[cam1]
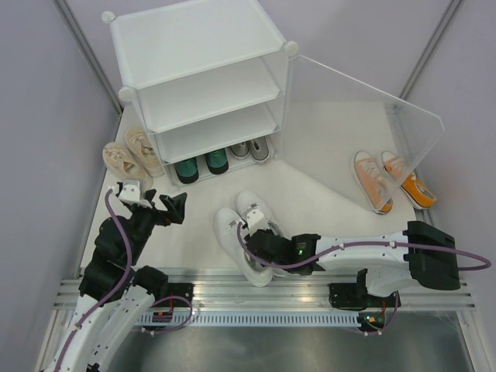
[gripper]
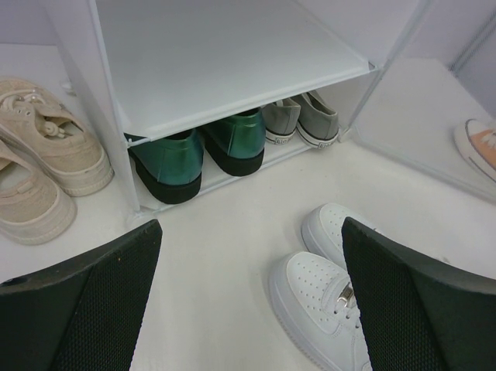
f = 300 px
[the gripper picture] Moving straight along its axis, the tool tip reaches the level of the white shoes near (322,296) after 4.1 cm.
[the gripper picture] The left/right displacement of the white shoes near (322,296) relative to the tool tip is 8.1 cm to the right.
